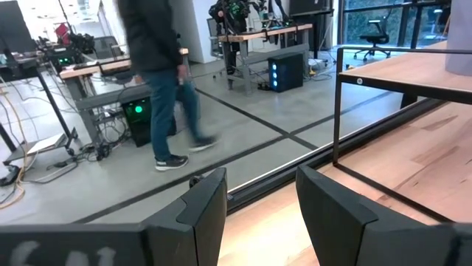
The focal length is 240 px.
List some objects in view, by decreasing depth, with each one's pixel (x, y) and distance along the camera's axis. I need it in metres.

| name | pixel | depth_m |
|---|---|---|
| black office chair | [382, 37] | 4.591 |
| black monitor stand | [313, 18] | 3.993 |
| black computer tower | [286, 72] | 3.291 |
| wooden workbench | [245, 37] | 3.091 |
| black computer tower | [137, 112] | 2.297 |
| wooden workbench | [119, 62] | 2.197 |
| wooden workbench | [426, 160] | 0.365 |
| wooden workbench | [271, 230] | 0.284 |
| black metal frame shelf | [442, 95] | 0.226 |

